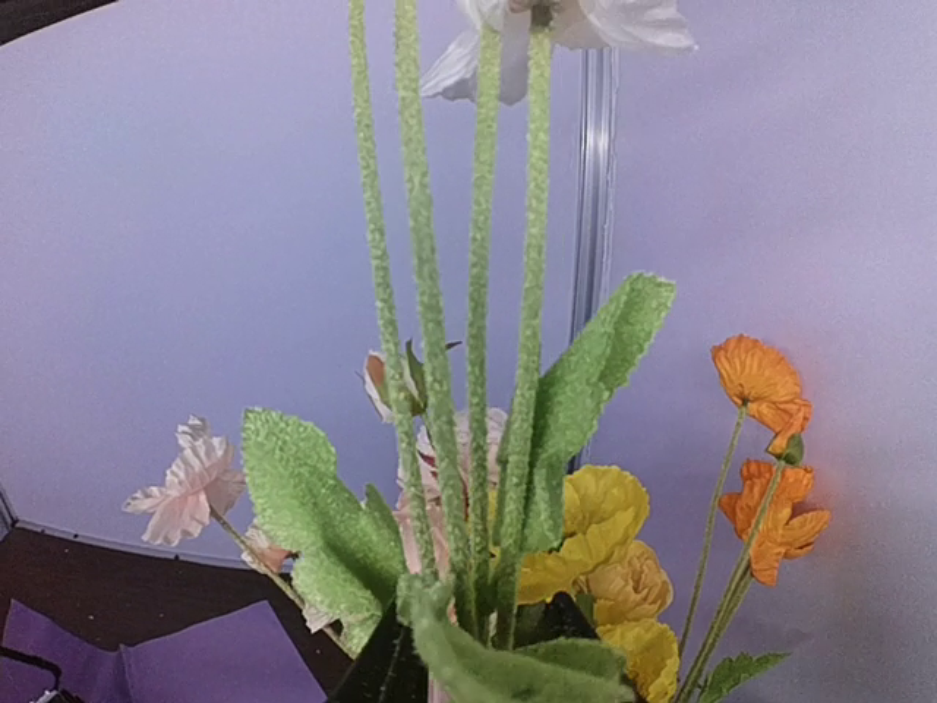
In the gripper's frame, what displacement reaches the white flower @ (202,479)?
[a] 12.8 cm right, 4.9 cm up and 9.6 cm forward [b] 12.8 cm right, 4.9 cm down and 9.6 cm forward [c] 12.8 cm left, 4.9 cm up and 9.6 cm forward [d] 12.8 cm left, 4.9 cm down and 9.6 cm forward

[d]

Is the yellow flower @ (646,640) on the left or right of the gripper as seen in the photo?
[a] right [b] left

[a]

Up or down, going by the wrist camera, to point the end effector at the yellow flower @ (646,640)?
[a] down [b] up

[a]

